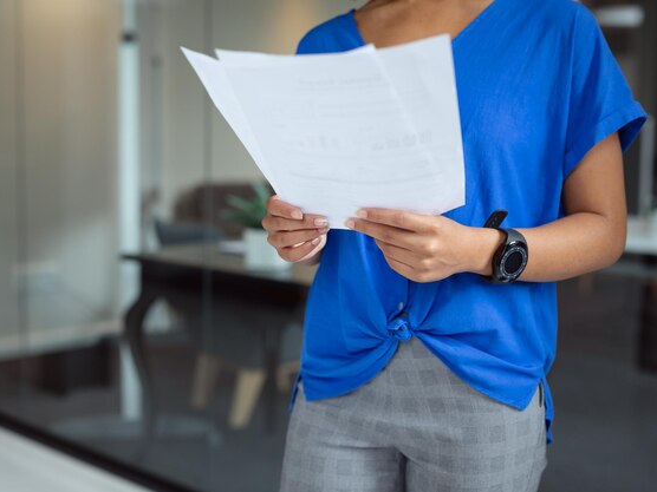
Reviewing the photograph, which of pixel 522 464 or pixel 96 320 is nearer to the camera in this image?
pixel 522 464

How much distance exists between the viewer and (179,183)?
254cm

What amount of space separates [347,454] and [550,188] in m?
0.44

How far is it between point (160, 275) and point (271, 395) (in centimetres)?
60

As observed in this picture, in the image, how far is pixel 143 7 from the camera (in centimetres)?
261

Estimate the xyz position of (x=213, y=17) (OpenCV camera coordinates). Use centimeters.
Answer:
(-32, -64, 236)

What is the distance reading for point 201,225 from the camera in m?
2.48

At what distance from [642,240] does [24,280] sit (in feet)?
7.55

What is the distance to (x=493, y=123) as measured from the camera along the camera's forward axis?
40.6 inches

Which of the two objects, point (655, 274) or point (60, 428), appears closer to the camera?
point (655, 274)

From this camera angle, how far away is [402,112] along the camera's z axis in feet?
2.77

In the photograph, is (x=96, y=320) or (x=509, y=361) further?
(x=96, y=320)

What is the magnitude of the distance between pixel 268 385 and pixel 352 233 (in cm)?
128

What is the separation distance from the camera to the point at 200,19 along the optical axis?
2.40 meters

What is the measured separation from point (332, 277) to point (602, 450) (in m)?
0.96

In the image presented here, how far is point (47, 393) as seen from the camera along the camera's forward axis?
314 cm

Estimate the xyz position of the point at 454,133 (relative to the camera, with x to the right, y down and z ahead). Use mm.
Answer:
(127, -113, 854)

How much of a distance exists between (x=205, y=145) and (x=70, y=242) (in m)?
0.86

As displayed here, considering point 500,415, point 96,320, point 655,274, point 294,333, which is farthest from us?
point 96,320

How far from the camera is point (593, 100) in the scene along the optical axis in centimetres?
104

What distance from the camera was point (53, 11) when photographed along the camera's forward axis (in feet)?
9.78

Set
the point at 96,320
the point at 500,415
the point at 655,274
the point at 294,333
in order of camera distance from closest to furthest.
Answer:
the point at 500,415 → the point at 655,274 → the point at 294,333 → the point at 96,320

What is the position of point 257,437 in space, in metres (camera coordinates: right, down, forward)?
(-0.20, 0.53, 2.37)
